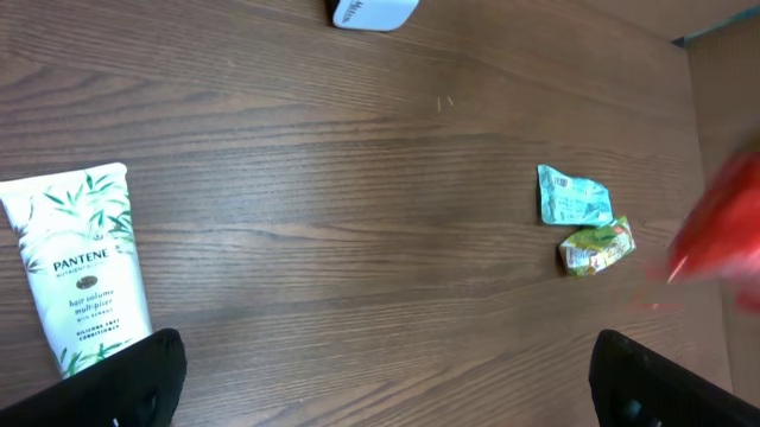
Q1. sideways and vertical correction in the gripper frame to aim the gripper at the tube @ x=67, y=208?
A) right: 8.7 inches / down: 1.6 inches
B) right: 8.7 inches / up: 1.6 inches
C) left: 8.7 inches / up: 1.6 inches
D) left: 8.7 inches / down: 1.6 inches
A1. D) left: 8.7 inches / down: 1.6 inches

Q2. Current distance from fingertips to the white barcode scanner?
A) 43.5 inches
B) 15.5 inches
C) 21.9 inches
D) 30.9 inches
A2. B) 15.5 inches

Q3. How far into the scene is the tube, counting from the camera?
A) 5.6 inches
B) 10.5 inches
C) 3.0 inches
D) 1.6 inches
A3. B) 10.5 inches

